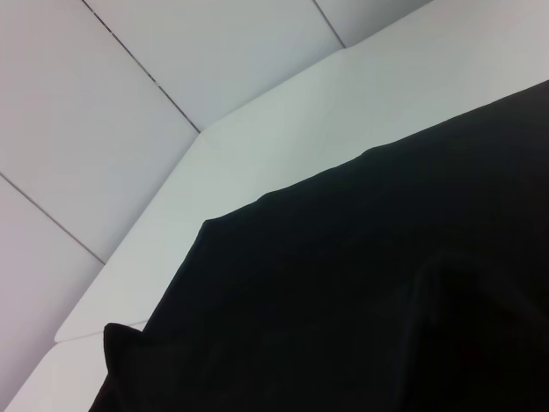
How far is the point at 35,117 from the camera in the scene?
3.151ft

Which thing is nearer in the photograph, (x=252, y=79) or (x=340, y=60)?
(x=340, y=60)

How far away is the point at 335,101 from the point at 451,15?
0.657ft

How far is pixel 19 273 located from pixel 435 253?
2.382ft

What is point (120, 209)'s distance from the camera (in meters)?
1.048

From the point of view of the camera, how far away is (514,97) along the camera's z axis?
49.5cm

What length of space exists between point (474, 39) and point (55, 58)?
0.745 meters

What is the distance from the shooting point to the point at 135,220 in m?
1.070

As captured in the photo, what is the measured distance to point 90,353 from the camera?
726mm

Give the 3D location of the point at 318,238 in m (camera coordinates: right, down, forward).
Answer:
(0.044, 0.033, 0.540)

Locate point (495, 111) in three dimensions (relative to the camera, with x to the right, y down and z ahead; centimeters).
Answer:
(20.6, -8.8, 49.7)

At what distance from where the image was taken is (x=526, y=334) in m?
0.309

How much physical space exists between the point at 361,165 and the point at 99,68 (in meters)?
0.691

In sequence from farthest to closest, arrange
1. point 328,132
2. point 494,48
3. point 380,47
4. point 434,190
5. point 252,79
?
point 252,79 → point 380,47 → point 328,132 → point 494,48 → point 434,190

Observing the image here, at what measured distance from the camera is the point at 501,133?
0.468 meters

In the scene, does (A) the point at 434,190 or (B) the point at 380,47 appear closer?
(A) the point at 434,190

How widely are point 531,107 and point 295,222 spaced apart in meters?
0.261

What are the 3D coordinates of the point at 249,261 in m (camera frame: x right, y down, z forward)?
(-0.028, 0.062, 0.601)

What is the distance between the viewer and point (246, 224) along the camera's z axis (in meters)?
0.681

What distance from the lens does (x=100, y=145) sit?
104.4 cm

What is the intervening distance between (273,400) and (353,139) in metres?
0.361

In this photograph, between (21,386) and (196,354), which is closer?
(196,354)

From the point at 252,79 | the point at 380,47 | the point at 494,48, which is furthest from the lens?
the point at 252,79
